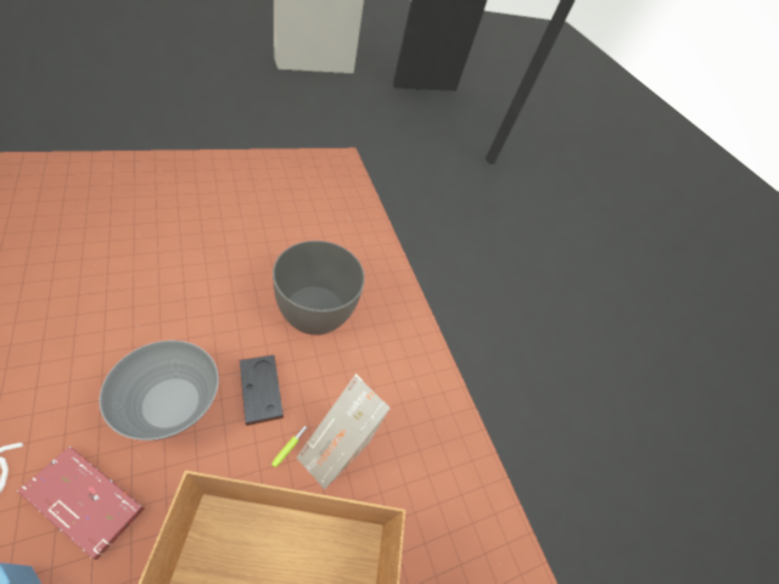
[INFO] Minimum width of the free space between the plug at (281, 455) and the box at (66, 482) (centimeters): 12.8
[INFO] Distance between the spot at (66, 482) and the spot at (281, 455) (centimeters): 20.8
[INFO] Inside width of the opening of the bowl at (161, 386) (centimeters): 11.2
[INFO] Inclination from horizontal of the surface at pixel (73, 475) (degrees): 0
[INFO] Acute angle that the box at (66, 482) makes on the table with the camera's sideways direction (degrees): 31
